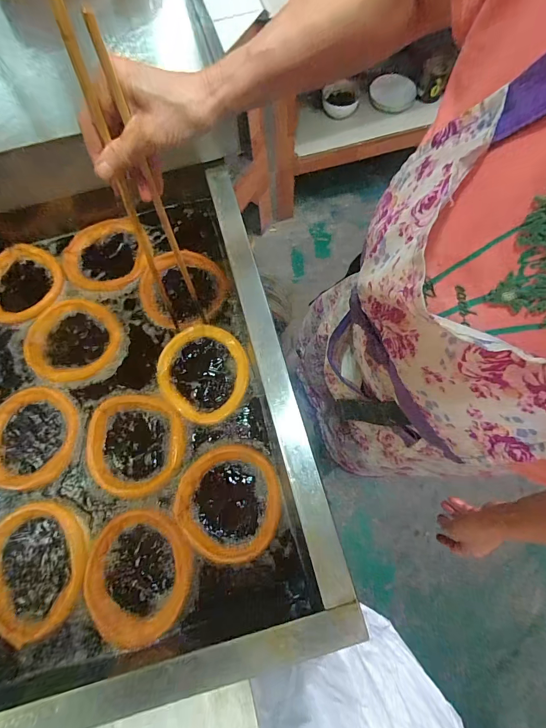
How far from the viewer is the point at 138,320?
0.639m

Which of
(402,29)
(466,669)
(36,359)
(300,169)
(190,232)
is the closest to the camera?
(402,29)

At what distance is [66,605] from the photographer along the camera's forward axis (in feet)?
1.587

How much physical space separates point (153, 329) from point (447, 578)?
4.131 feet

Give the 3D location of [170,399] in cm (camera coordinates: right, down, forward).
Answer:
(-17.7, 6.0, 58.3)

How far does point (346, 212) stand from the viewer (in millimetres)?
1592

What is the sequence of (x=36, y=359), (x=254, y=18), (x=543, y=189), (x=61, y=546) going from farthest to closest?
(x=254, y=18), (x=36, y=359), (x=61, y=546), (x=543, y=189)

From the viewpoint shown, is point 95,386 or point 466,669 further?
point 466,669

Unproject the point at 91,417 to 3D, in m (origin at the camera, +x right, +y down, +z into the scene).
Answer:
(-0.310, 0.090, 0.577)

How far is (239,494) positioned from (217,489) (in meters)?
0.037

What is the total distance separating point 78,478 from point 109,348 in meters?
0.227

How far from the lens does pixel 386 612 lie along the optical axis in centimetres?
111.0

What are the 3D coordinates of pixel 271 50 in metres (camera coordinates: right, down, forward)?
(-0.002, -0.253, 0.277)

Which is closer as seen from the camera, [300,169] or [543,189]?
[543,189]

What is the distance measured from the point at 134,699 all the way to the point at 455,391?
0.493 m

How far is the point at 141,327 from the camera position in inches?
24.98

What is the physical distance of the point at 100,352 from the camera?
2.040 ft

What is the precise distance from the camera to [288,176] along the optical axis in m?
1.393

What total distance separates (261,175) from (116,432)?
112.1 centimetres

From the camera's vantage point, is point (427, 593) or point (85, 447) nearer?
point (85, 447)

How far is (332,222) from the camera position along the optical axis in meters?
1.571

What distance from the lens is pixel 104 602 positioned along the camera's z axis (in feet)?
1.630

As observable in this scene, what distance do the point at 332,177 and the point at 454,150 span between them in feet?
5.036
